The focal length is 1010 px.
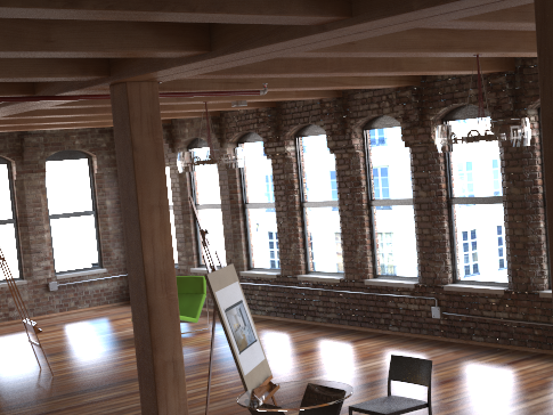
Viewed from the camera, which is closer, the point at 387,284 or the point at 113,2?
the point at 113,2

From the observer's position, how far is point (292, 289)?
14.7 meters

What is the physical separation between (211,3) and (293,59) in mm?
4035

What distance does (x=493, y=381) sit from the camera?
9926 millimetres

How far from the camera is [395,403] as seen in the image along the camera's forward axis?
658 centimetres

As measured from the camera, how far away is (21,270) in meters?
17.5

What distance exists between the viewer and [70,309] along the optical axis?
1782 cm

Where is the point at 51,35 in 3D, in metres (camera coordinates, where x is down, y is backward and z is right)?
(-1.04, -6.23, -1.36)

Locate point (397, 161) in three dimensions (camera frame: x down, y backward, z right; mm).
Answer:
(-591, -12941, 1555)

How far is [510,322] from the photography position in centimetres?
1135

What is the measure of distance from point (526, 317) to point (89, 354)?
5837mm

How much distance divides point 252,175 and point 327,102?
263 centimetres

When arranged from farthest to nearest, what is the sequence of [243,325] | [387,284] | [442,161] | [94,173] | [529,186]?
[94,173] > [387,284] > [442,161] > [529,186] > [243,325]

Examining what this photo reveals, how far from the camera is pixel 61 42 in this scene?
20.6 ft

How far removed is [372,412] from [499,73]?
18.4 ft

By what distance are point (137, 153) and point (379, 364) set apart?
4.36m

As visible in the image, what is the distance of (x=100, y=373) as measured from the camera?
12.1 metres

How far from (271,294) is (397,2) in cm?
1000

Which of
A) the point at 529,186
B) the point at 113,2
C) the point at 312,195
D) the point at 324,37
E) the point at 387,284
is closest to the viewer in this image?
the point at 113,2

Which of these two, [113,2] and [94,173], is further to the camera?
[94,173]

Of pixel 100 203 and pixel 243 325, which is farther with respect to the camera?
pixel 100 203

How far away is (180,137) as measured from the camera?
54.8 ft

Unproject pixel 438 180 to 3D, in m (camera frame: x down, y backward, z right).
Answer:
(-0.32, -12.19, 1.97)
